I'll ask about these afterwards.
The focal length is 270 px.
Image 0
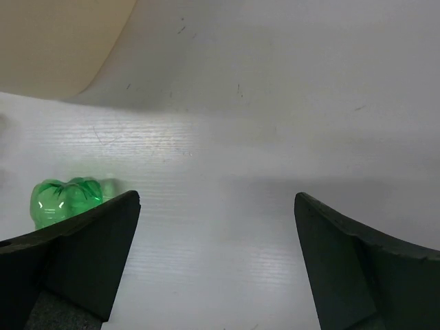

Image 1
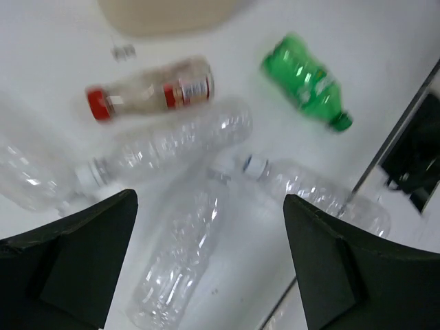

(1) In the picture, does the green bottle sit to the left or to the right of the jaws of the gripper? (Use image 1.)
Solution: right
